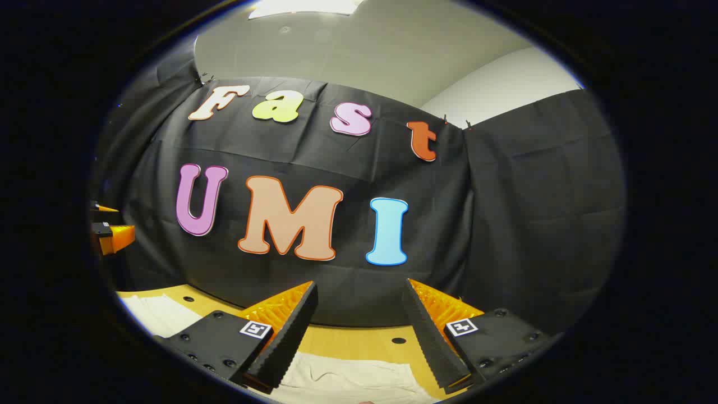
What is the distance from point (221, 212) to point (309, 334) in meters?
0.618

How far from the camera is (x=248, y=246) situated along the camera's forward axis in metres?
0.554

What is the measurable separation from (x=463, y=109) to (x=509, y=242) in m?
1.402

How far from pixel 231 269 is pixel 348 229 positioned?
20.25 inches

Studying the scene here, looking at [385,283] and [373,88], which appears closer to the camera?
[385,283]

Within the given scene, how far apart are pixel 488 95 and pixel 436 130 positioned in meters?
0.907

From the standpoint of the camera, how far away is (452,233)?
0.794 metres

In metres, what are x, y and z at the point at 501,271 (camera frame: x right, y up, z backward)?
(0.685, -0.361, -0.616)

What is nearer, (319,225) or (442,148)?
(319,225)

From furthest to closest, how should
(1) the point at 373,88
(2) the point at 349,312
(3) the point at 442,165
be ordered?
(1) the point at 373,88, (3) the point at 442,165, (2) the point at 349,312

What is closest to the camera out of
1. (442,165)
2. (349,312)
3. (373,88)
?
(349,312)

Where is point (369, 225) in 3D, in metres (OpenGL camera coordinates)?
(0.034, -0.082, -0.667)

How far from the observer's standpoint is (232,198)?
0.554 metres

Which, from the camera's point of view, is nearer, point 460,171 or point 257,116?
point 257,116

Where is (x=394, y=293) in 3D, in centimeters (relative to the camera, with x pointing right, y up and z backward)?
(13.3, -38.2, -61.4)

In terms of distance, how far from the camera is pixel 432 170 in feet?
2.721

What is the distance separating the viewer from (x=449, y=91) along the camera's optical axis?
1.453 m

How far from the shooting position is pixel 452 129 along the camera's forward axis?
0.969 meters

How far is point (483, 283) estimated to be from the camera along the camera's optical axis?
0.675m

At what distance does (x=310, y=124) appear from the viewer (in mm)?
683

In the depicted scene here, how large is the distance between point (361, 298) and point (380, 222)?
1.112ft

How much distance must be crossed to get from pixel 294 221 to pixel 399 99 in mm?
2235

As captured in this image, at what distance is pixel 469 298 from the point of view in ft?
2.313
